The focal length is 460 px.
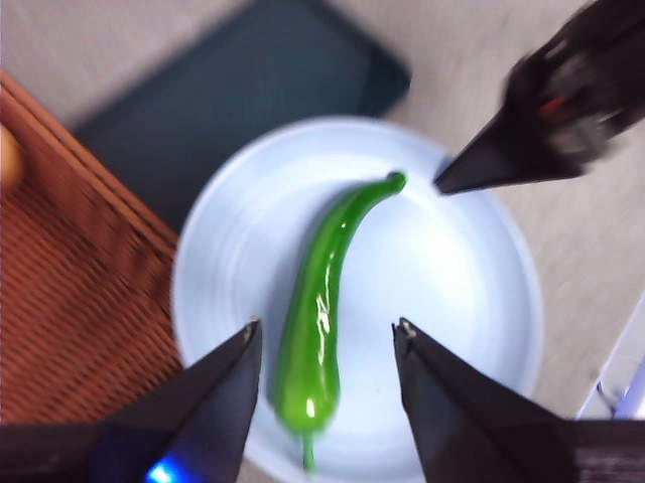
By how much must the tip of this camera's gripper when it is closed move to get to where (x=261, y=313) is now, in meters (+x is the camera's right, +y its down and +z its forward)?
(-0.043, 0.018, 0.153)

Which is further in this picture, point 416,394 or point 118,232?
point 118,232

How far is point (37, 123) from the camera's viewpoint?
0.961ft

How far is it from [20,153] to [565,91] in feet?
1.10

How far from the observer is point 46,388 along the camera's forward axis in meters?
0.29

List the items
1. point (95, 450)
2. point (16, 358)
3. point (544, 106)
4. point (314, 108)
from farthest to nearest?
1. point (314, 108)
2. point (16, 358)
3. point (544, 106)
4. point (95, 450)

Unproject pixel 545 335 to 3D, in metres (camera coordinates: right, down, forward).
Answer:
(0.171, 0.074, 0.364)

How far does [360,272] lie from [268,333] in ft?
0.26

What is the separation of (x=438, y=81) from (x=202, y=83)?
0.22 meters

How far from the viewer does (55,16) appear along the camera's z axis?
390 mm

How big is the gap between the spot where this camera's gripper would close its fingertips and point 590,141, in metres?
0.18

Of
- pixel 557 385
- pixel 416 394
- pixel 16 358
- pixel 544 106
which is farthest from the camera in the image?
pixel 557 385

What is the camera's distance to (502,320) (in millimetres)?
346

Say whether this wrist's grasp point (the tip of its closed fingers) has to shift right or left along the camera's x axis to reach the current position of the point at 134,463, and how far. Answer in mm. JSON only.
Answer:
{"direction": "left", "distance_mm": 27}

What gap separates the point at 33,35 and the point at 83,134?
0.357ft

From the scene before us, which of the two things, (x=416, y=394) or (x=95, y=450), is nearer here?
(x=95, y=450)

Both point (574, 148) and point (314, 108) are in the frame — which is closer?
point (574, 148)

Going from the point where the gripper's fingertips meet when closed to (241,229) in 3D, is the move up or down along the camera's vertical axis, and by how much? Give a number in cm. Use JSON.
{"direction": "up", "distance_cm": 3.5}

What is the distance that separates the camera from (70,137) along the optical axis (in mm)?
295

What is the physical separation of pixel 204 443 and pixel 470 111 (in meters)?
0.41

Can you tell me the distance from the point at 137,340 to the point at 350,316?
5.62 inches

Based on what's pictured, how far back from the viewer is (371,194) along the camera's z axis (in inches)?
11.89

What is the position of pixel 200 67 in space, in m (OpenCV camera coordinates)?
(-0.111, -0.149, 0.391)

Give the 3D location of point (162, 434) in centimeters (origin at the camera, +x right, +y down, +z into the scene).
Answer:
(-2.6, 3.0, 7.1)

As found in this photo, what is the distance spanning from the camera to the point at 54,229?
321mm

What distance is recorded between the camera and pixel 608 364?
366 millimetres

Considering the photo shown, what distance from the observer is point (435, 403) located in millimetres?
97
